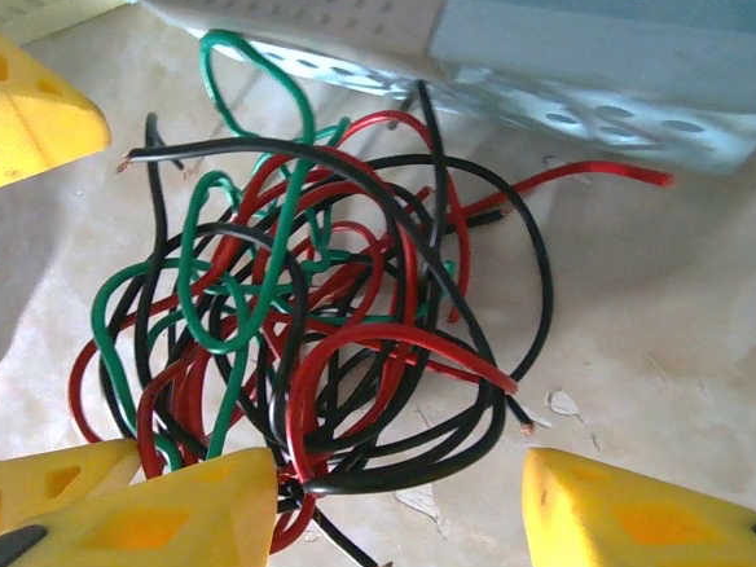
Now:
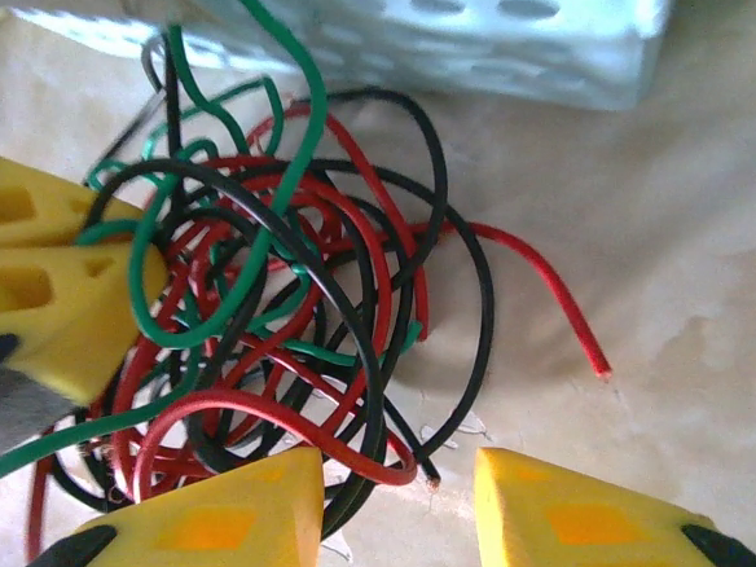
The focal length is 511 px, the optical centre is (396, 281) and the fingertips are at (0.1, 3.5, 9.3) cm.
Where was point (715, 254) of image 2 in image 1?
out of view
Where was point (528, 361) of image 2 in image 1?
[623, 355]
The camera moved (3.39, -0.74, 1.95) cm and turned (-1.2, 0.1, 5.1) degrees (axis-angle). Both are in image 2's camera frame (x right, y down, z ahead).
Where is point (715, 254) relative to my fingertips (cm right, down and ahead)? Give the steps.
Same point in image 1: out of view, so can't triangulate
Depth by eye ≈ 11.2 cm
Right of the camera = (x − centre x) × depth / focal length = (715 − 396) × 11.2 / 511 = 7.0 cm
Down from the camera = (y − centre y) × depth / focal length = (254 − 281) × 11.2 / 511 = -0.6 cm
Offset = (right, down, depth) − fingertips = (7.0, -0.6, 11.2) − (0.1, 3.5, 9.3) = (6.9, -4.1, 1.9) cm
Between the fingers? no
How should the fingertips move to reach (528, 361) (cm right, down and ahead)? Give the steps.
Same point in image 1: (623, 355)
Lens distortion: small
With the camera's turn undone = (623, 355) rotated by (1.2, -0.1, -5.1) degrees = (627, 324)
Shift in x = 627 − 528 = 99 px
Pixels from centre = 627 − 396 = 231 px
Depth = (focal length × move right − pixels from centre × move ahead) / shift = (511 × 3.39 − 231 × 1.95) / 99 = (1732.29 − 450.45) / 99 = 1281.84 / 99 = 12.9 cm
Right of the camera = (x − centre x) × depth / focal length = (528 − 396) × 12.9 / 511 = 3.3 cm
Down from the camera = (y − centre y) × depth / focal length = (361 − 281) × 12.9 / 511 = 2.0 cm
Offset = (right, down, depth) − fingertips = (3.3, 2.0, 12.9) − (0.1, 3.5, 9.3) = (3.2, -1.5, 3.6) cm
Between the fingers? no
